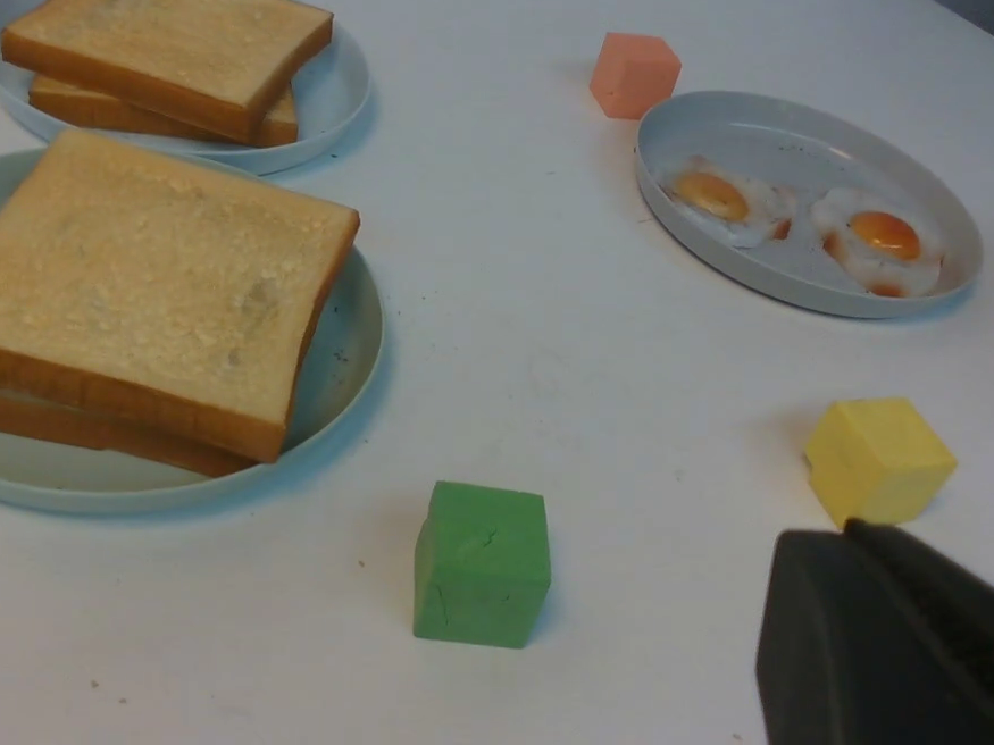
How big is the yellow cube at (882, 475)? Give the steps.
Real size: about 5.0 cm
Endpoints: (828, 408), (916, 516)
Apparent size = sqrt((916 - 828)^2 + (516 - 408)^2) = 139 px
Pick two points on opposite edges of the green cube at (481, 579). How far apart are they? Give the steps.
Real size: about 4.7 cm
Endpoints: (474, 644), (492, 487)
Apparent size = sqrt((492 - 474)^2 + (644 - 487)^2) = 158 px
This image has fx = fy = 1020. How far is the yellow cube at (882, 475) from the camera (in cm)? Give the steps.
Depth = focal length * real size / apparent size = 1020 * 5.0 / 139 = 36.7 cm
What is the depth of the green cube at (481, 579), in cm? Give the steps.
Depth = focal length * real size / apparent size = 1020 * 4.7 / 158 = 30.3 cm
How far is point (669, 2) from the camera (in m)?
0.748
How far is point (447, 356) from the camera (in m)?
0.404
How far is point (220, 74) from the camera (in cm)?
45.3
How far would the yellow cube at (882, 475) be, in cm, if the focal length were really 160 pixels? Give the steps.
Depth = focal length * real size / apparent size = 160 * 5.0 / 139 = 5.8 cm
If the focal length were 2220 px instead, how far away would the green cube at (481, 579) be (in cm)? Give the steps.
Depth = focal length * real size / apparent size = 2220 * 4.7 / 158 = 66.0 cm
